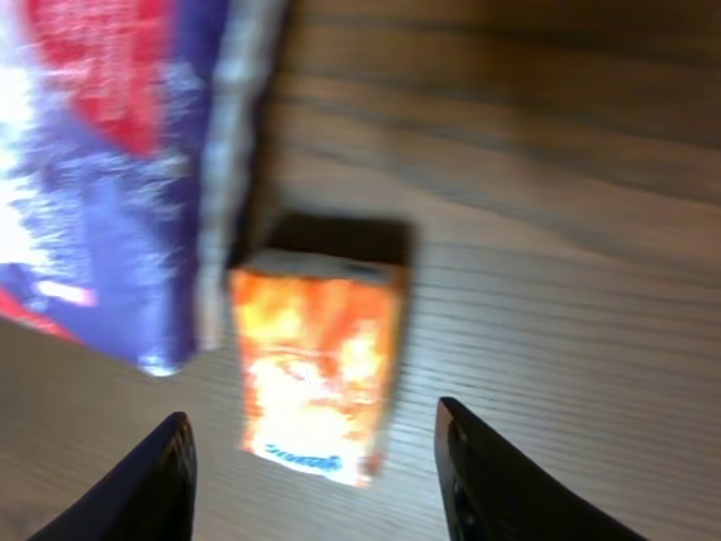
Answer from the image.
What's the left-right, up-down, front-back correction to get the jaws on the packet @ (39, 134)? Left by 6.2cm / up by 5.2cm / forward by 4.5cm.
